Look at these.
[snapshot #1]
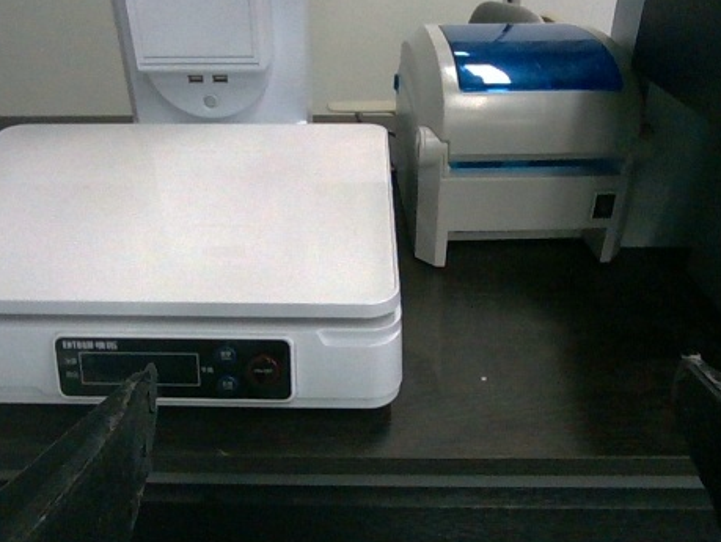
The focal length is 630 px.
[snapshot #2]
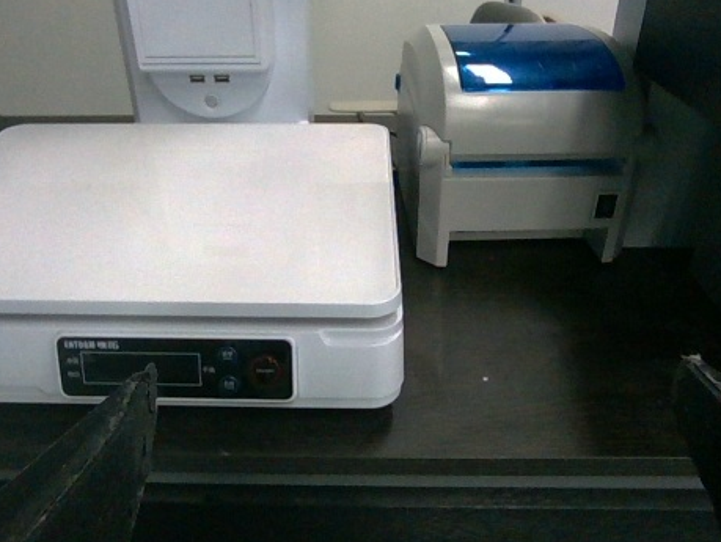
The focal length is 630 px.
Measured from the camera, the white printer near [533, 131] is 47.5 centimeters away.
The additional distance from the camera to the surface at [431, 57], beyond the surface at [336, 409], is 9.7 centimeters.
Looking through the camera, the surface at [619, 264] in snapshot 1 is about 54.2 centimeters away.
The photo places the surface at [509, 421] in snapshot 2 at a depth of 39.4 centimeters.
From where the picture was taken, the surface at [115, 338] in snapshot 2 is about 34.7 centimeters away.
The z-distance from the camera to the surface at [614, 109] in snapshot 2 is 47.4 centimeters.
